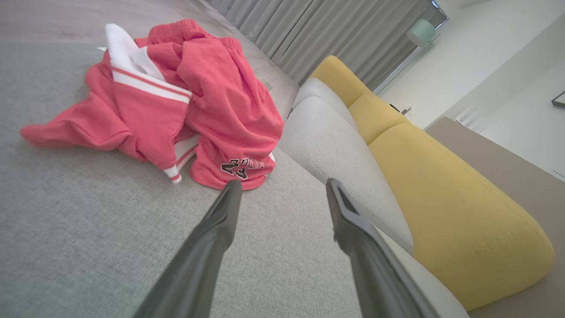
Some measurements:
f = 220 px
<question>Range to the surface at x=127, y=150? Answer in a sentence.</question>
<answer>In camera coordinates, the surface at x=127, y=150 has a depth of 180 mm.</answer>
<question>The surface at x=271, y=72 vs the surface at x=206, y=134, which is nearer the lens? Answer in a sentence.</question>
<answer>Comparing how far the surface at x=271, y=72 and the surface at x=206, y=134 are from the camera, the nearer is the surface at x=206, y=134.</answer>
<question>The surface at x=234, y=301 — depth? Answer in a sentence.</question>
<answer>The camera is separated from the surface at x=234, y=301 by 175 mm.</answer>
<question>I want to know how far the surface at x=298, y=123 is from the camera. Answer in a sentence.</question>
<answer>The surface at x=298, y=123 sits 1001 mm from the camera.</answer>
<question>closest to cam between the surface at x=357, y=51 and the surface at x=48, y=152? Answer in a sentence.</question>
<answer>Measured from the camera, the closer of the surface at x=357, y=51 and the surface at x=48, y=152 is the surface at x=48, y=152.</answer>
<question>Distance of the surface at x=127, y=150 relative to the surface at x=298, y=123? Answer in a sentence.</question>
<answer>The distance separating the surface at x=298, y=123 and the surface at x=127, y=150 is roughly 868 mm.</answer>
